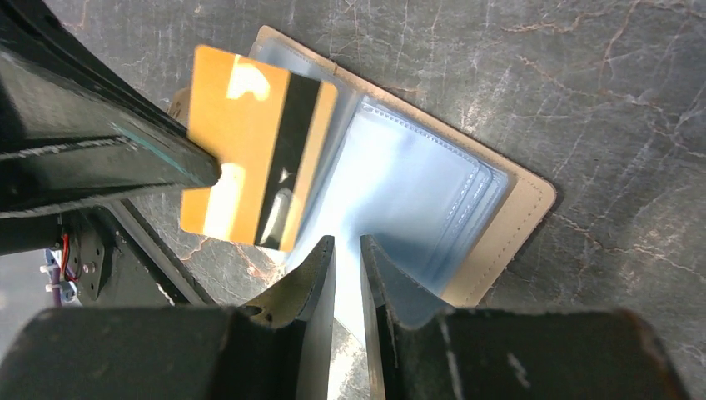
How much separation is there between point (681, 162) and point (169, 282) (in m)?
0.30

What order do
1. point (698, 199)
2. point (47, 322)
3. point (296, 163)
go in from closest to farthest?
point (47, 322) < point (698, 199) < point (296, 163)

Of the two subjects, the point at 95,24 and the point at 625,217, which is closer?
the point at 625,217

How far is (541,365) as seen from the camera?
3.0 cm

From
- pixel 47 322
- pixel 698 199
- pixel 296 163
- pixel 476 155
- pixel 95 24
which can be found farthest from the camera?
pixel 95 24

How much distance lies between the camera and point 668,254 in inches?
4.09

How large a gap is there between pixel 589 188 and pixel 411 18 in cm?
9.0

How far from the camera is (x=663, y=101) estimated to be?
101mm

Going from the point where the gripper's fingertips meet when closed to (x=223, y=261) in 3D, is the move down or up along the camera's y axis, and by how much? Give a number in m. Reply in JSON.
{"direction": "down", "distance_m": 0.021}

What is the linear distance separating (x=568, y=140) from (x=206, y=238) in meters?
0.21

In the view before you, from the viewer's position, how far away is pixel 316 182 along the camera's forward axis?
0.16 metres

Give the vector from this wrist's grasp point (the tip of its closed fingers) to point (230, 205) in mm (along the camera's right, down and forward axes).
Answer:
(-53, -15, 12)

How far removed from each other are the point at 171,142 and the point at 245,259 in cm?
9.4

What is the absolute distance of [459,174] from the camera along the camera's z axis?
0.13 m

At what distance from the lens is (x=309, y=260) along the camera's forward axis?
0.365 feet

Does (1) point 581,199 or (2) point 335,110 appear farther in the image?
(2) point 335,110

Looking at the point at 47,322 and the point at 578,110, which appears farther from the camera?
the point at 578,110

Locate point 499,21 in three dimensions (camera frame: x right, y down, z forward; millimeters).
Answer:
(51, -62, 124)

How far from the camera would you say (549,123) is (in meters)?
0.12

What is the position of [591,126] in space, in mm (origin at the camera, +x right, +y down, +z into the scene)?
(75, -24, 112)

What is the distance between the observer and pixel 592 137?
0.366 feet

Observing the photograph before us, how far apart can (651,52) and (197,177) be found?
0.525 feet

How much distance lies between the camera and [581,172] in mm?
114

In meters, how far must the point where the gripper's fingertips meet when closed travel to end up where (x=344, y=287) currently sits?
0.03

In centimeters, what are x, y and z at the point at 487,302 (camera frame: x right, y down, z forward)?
(5.1, 3.8, 13.5)

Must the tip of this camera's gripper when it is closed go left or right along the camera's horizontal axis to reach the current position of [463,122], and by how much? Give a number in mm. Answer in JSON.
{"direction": "right", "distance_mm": 43}
